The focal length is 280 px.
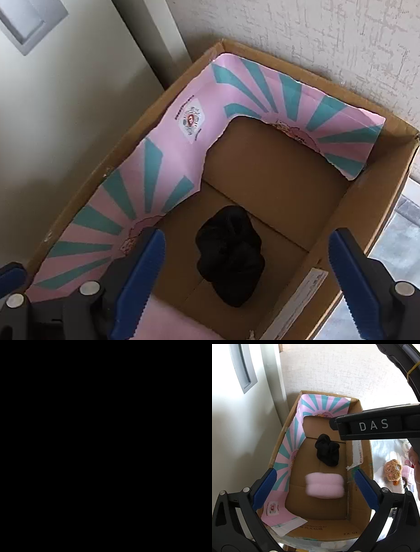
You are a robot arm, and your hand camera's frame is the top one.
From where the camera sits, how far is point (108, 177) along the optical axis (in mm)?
190

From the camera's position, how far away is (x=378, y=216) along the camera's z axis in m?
0.133

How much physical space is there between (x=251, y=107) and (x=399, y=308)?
0.711ft

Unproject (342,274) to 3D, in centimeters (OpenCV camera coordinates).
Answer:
(4.7, 3.9, 8.9)

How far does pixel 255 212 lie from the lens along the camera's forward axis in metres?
0.238

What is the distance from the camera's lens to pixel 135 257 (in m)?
0.091

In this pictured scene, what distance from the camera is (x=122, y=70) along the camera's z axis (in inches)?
9.34

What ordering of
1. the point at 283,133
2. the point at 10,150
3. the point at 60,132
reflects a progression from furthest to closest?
the point at 283,133 > the point at 60,132 > the point at 10,150

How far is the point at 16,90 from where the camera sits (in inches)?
6.69

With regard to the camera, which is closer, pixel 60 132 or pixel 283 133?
pixel 60 132

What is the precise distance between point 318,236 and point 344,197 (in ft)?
0.135

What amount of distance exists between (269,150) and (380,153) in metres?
0.105

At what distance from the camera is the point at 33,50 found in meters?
0.163

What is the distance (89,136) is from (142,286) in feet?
0.645

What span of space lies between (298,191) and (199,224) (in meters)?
0.093

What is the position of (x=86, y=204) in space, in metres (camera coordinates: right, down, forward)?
(-0.090, 0.025, 0.188)

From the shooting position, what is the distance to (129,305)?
7.6cm

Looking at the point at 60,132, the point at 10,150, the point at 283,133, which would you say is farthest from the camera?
the point at 283,133

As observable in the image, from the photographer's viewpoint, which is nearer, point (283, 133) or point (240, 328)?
point (240, 328)

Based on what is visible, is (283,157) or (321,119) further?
(283,157)

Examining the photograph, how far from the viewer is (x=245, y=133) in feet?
0.877

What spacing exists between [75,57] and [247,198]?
0.191 meters

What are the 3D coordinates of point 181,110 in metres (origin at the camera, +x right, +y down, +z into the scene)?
(-0.022, -0.045, 0.210)
